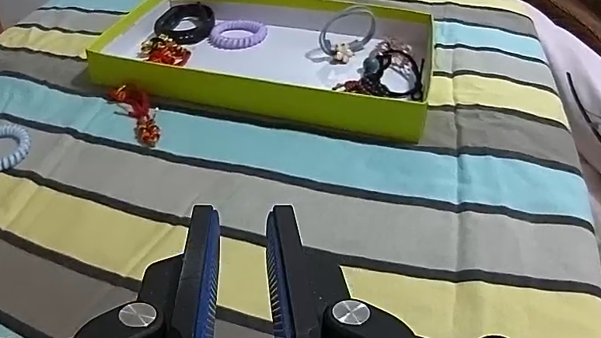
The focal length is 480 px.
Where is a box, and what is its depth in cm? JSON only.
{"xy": [239, 79], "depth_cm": 34.2}
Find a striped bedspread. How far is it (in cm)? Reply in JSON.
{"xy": [464, 230], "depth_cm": 25.1}
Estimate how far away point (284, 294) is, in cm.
8.7
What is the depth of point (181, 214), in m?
0.283
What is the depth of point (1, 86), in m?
0.419
